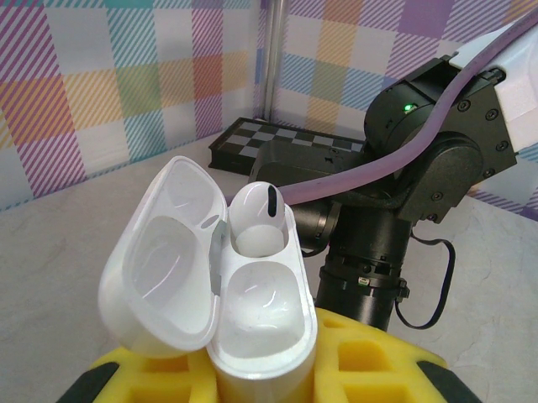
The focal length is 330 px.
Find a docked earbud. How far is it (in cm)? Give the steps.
Location: (256, 207)
Edges: (229, 219), (284, 219)
Apparent size = 284 - 229 = 55 px
Physical size ≈ 1.4 cm
Depth = focal length * physical size / apparent size = 330 * 1.4 / 55 = 8.4 cm
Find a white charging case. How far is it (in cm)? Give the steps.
Location: (180, 294)
Edges: (121, 236), (316, 329)
Apparent size = sqrt((316 - 121)^2 + (329 - 236)^2) = 216 px
Physical size ≈ 3.8 cm
Depth = focal length * physical size / apparent size = 330 * 3.8 / 216 = 5.8 cm
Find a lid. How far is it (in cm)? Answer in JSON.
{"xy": [160, 290], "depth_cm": 5.5}
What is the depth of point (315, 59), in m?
0.805
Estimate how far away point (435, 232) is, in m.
0.527
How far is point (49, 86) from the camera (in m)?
0.481
